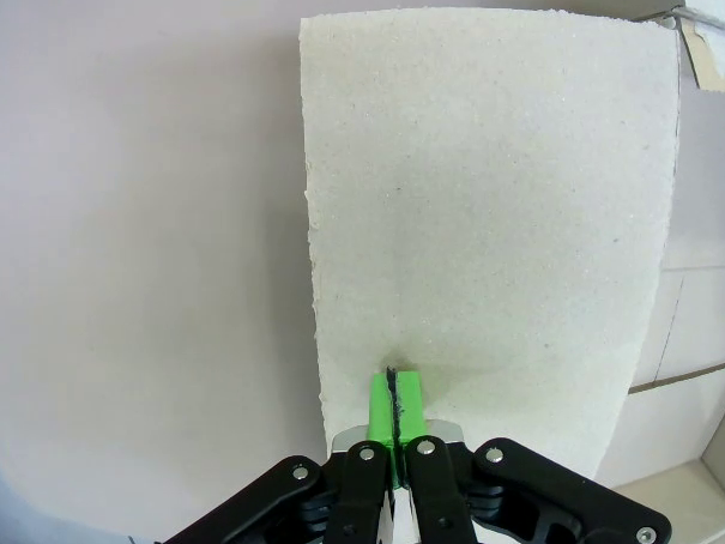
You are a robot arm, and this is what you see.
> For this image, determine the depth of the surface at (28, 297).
I'd say 23.0 cm.
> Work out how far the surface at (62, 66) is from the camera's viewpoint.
The camera is 17.9 cm from the surface at (62, 66).
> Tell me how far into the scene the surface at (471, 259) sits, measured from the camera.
About 12.6 cm.
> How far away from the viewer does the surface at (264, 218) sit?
Estimated at 21.8 cm.
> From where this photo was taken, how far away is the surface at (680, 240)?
The surface at (680, 240) sits about 22.9 cm away.
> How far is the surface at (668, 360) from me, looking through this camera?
I'd estimate 26.5 cm.
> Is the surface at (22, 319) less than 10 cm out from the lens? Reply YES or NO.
NO.
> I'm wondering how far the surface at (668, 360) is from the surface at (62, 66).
They're about 44.3 cm apart.
